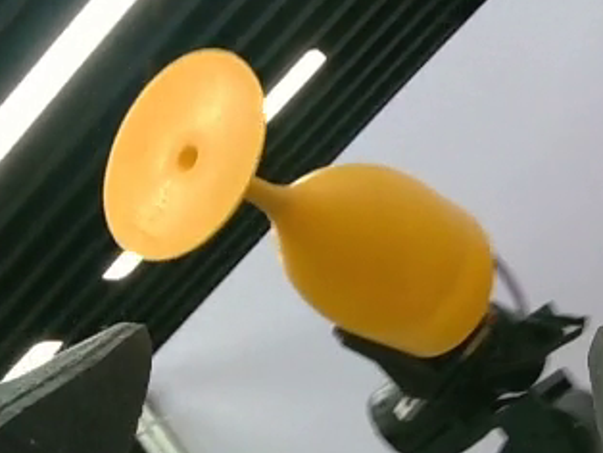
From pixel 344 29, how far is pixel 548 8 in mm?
2187

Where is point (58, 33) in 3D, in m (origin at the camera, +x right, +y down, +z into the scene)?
(-0.646, -0.519, 2.122)

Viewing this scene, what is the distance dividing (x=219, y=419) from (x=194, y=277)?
8.629ft

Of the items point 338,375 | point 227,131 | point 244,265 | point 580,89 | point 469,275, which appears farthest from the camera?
point 244,265

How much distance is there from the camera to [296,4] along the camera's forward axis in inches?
107.00

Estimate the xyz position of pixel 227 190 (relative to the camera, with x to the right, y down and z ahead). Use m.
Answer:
(-0.021, -0.010, 0.219)

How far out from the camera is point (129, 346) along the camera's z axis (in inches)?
5.74

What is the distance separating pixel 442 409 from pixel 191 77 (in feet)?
1.021

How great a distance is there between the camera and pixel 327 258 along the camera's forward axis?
0.298 meters

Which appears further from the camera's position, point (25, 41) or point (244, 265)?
point (25, 41)

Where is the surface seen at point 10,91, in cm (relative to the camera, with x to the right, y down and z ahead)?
(-78.7, -36.9, 216.7)

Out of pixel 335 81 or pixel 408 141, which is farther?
pixel 335 81

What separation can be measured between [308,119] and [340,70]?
0.845ft

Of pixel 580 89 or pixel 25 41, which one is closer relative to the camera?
pixel 580 89

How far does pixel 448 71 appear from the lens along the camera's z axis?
906mm

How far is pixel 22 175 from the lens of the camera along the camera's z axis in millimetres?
2465

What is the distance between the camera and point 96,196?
2.757 m

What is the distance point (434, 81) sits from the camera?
912mm

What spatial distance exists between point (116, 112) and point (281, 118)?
788 mm

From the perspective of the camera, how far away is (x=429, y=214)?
1.042 ft

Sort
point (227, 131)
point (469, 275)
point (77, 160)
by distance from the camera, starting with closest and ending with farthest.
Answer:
1. point (227, 131)
2. point (469, 275)
3. point (77, 160)

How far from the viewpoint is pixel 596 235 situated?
802 mm

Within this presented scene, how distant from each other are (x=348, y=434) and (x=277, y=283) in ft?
0.692
